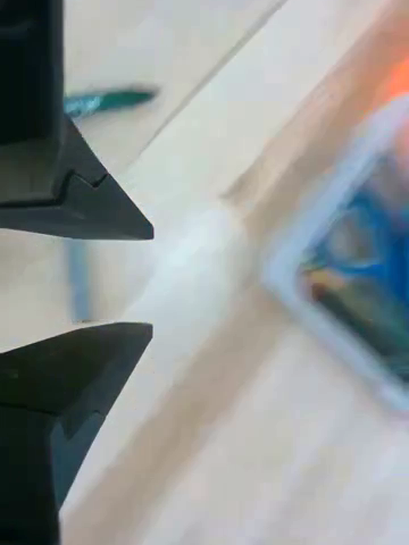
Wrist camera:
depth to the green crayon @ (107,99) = 16.1 centimeters
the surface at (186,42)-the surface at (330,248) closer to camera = the surface at (186,42)
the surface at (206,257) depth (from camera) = 18.9 centimeters
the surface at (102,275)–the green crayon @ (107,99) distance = 8.0 centimeters
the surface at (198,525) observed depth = 20.9 centimeters
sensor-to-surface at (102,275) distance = 17.2 centimeters
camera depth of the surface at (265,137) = 19.3 centimeters
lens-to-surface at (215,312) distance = 19.6 centimeters
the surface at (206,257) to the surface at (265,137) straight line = 7.1 centimeters
